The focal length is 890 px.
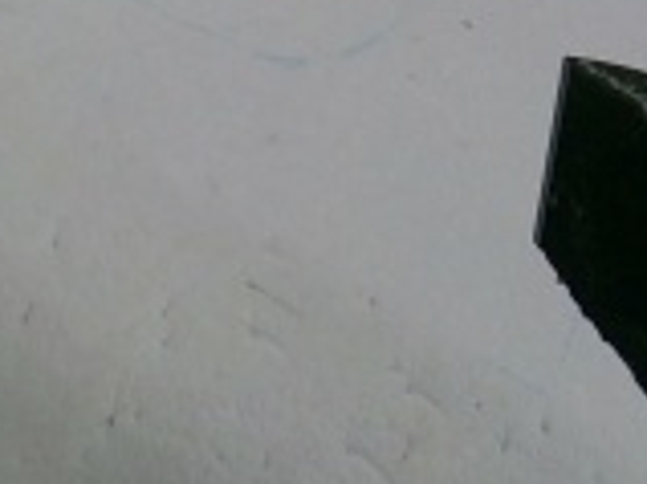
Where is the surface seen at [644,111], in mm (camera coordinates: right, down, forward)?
(33, -14, 98)

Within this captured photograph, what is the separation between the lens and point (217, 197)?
19.9 cm

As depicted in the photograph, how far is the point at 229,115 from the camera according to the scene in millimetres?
214

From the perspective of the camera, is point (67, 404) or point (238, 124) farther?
point (238, 124)

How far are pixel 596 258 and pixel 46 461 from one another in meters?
0.10

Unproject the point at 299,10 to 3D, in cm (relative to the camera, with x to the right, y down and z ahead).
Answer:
(-0.7, -6.4, 24.3)

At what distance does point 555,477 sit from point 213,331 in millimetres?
71

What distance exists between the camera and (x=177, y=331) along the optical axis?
178 millimetres

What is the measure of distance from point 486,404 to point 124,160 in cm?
9.3

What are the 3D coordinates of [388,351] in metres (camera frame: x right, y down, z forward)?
(0.012, 0.022, 0.187)

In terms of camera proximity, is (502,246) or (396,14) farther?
(396,14)

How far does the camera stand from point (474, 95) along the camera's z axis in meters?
0.24

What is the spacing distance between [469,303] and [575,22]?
0.363ft

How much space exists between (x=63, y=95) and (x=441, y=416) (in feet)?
0.37

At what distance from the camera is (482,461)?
17.9 centimetres

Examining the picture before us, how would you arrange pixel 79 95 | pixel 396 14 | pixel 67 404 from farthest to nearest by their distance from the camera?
1. pixel 396 14
2. pixel 79 95
3. pixel 67 404

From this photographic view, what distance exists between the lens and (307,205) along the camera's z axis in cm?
20.5

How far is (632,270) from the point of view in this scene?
0.10 meters

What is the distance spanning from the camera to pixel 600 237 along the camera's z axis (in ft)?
0.35

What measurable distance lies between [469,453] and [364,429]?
2.1cm

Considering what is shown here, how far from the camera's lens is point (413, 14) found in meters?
0.25

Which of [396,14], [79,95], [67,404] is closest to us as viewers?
[67,404]
